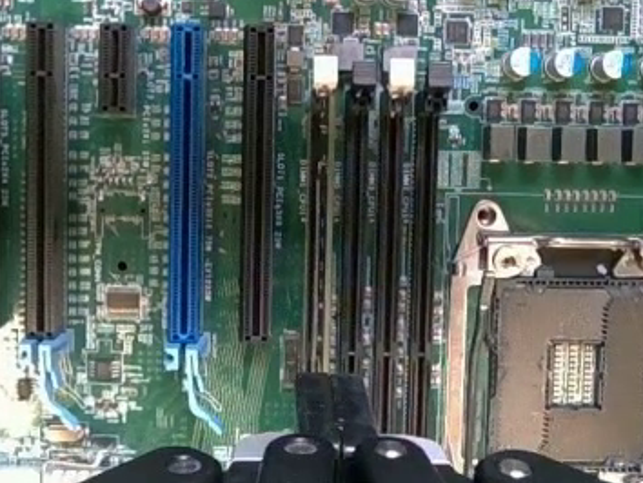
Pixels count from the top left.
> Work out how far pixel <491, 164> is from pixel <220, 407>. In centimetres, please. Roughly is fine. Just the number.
11
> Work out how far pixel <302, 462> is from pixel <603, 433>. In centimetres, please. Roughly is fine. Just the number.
14
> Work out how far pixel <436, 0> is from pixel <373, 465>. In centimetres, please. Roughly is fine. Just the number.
14
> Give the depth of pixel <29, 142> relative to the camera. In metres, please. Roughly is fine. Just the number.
0.19
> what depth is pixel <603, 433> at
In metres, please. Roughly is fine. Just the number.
0.22
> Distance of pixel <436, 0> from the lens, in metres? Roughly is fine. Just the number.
0.21
